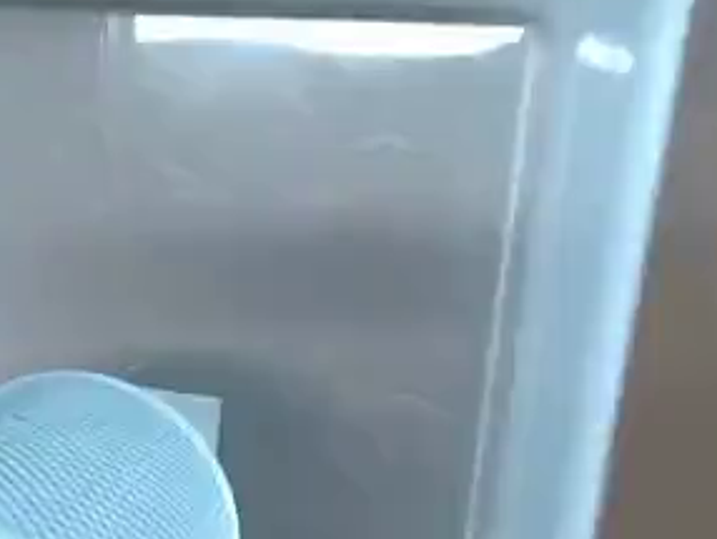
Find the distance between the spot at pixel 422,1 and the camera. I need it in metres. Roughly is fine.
Roughly 0.31 metres.

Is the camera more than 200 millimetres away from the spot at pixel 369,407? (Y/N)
Y.

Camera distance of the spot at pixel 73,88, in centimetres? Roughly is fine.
Roughly 32 centimetres.

